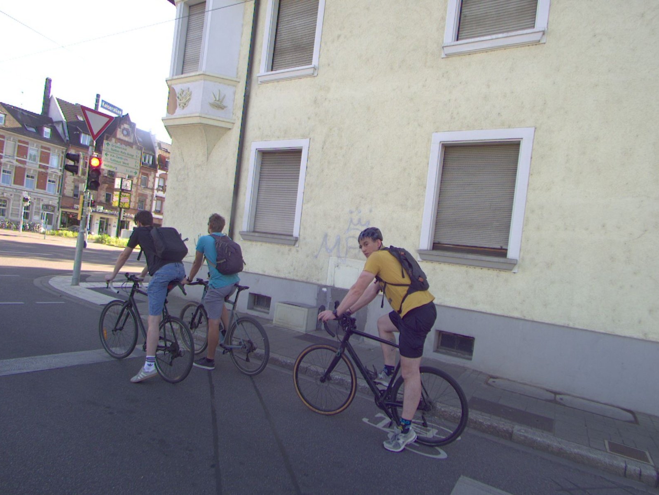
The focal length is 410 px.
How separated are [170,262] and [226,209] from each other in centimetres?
497

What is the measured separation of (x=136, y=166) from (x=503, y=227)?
30.8 feet

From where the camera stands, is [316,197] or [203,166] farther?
[203,166]

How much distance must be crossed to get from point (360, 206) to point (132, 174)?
6943 millimetres

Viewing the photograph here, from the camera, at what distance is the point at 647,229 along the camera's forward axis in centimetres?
541

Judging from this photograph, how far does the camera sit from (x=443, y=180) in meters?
6.95

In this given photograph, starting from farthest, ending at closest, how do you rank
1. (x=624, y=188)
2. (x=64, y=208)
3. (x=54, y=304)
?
(x=64, y=208)
(x=54, y=304)
(x=624, y=188)

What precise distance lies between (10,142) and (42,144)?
11.1 ft

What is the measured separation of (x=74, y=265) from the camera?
1499 cm

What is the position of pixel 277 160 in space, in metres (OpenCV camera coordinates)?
(-1.11, -1.79, 8.77)

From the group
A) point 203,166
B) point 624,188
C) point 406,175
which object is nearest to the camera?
point 624,188

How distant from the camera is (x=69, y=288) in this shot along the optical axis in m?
9.66

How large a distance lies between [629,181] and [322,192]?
479 cm

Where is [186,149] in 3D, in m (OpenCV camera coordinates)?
(-3.50, -2.28, 9.93)

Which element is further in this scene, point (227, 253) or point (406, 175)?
point (406, 175)

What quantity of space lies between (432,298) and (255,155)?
624cm

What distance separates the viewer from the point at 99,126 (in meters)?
10.1

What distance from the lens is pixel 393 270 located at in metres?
3.64

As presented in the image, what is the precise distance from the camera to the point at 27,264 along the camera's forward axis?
43.7 ft

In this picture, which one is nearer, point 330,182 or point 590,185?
point 590,185

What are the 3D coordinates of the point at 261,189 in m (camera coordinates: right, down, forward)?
(-1.48, -1.21, 8.89)

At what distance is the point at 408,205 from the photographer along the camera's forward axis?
277 inches

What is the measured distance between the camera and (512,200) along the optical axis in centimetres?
639
